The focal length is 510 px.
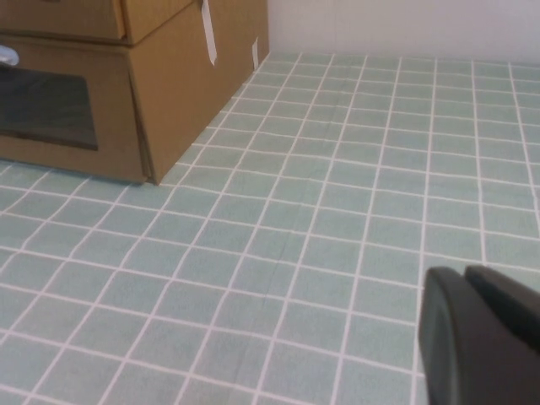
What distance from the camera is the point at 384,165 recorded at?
0.542 meters

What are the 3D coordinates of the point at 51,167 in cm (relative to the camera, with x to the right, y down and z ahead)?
(-23.2, -4.5, 56.2)

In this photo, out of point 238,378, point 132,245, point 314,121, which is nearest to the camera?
point 238,378

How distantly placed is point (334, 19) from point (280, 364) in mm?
568

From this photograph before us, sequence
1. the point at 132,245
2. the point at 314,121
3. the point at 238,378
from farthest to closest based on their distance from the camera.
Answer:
the point at 314,121 > the point at 132,245 > the point at 238,378

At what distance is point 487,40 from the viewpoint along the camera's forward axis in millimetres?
732

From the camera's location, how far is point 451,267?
420 millimetres

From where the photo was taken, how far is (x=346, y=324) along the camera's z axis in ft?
1.236

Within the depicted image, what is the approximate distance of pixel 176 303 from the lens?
0.399 metres

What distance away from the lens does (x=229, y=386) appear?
33.9 centimetres

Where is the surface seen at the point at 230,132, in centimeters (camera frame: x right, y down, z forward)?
(-3.9, -9.2, 61.5)

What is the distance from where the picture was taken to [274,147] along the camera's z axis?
1.909 ft

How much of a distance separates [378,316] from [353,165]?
20.7 cm

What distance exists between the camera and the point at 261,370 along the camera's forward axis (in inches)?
13.69

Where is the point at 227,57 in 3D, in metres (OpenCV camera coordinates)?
(-0.045, -0.186, 0.633)

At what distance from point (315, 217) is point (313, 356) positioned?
15.5 centimetres

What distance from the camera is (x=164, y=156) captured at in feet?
1.718

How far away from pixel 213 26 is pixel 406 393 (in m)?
0.430

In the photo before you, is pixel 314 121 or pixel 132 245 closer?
pixel 132 245

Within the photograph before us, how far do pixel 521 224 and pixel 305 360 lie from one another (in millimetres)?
244

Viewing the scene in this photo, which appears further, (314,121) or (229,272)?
(314,121)

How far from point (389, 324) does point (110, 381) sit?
7.88 inches
